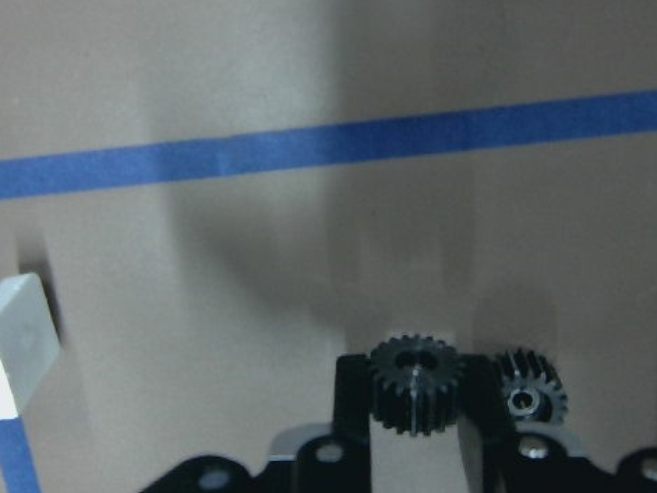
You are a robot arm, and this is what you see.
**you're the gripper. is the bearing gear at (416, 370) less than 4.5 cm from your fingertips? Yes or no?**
yes

